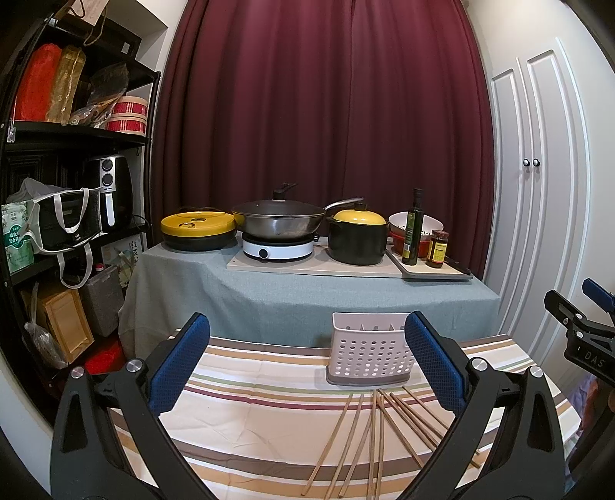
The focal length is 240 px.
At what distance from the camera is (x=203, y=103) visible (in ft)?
3.137

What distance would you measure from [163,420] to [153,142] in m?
1.191

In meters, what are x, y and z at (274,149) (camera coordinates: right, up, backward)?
(-0.166, 0.487, -1.082)

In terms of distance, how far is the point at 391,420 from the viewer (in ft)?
1.090

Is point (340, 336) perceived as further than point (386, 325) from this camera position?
No

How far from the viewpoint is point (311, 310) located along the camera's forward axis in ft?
2.164

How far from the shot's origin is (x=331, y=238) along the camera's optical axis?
837mm

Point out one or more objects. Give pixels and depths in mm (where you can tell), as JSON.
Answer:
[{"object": "black shelf rack", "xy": [77, 133]}, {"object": "oil bottle", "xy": [413, 230], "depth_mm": 758}, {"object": "grey-clothed counter", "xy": [307, 292], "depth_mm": 682}, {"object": "striped table", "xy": [246, 403], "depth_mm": 370}, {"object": "white perforated utensil holder", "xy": [365, 355], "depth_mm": 412}]

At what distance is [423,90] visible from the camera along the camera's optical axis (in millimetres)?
897

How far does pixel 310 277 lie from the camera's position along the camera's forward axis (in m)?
0.728

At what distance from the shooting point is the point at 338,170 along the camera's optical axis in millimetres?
1109

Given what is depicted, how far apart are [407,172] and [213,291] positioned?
101.8 cm

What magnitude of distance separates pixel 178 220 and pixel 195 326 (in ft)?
2.682

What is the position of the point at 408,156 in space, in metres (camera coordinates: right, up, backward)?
(0.500, 0.461, -1.043)

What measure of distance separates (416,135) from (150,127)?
1284mm

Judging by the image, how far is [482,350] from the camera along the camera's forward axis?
19.60 inches
